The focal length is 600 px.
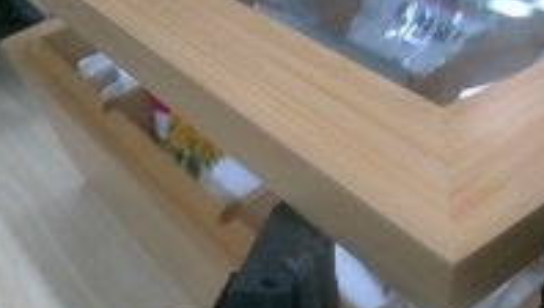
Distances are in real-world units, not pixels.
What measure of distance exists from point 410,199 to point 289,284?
0.73 inches

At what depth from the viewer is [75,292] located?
0.25 meters

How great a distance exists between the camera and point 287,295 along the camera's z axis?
0.233 feet

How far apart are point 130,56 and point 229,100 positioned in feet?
0.15

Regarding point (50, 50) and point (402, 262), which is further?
point (50, 50)

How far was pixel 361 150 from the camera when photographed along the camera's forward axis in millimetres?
84

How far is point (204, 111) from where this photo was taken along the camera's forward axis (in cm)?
10.8

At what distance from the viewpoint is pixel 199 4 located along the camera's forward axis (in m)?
0.14

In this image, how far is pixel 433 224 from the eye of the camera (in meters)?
0.07

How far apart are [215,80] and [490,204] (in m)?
0.05

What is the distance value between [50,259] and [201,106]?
7.21 inches

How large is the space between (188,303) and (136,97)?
78 millimetres

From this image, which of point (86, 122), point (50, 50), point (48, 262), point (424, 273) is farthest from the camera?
point (48, 262)

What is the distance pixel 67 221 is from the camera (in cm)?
28.1

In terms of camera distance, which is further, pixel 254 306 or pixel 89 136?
pixel 89 136

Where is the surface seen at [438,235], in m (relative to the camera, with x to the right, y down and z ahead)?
(0.020, 0.010, 0.069)

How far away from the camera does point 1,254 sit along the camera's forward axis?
10.80 inches

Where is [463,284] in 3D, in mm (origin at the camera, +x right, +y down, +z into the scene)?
(23, 16, 69)

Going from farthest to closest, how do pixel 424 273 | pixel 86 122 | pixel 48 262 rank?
pixel 48 262
pixel 86 122
pixel 424 273

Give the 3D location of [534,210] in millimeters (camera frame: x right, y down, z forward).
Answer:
(33, 7, 71)

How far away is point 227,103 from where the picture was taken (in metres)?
0.10

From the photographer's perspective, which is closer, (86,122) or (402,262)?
(402,262)
